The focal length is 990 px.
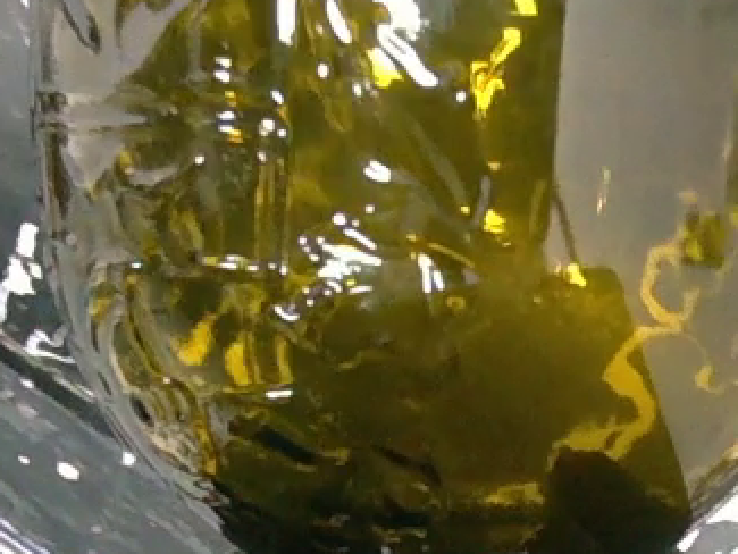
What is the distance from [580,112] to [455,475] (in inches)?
1.09

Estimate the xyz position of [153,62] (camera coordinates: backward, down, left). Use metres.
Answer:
(-0.072, -0.014, 0.014)

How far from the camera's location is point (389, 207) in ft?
0.22

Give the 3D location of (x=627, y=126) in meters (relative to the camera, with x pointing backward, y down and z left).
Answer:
(-0.063, -0.010, -0.017)

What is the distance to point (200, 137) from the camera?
71 millimetres

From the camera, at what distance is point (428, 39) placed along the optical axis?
0.06m

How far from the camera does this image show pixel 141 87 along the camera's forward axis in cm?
7.3

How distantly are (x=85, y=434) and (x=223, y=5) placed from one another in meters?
0.34

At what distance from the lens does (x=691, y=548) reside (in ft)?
0.97

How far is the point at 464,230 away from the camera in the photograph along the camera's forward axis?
2.59 inches

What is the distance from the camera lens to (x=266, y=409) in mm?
74

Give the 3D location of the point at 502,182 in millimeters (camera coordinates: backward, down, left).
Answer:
(-64, -6, -9)

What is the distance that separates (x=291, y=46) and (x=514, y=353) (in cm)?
2.5

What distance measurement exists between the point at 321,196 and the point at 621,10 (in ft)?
0.07

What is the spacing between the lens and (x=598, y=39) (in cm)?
6.1

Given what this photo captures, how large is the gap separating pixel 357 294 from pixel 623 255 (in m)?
0.02

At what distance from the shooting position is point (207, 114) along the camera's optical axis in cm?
7.0
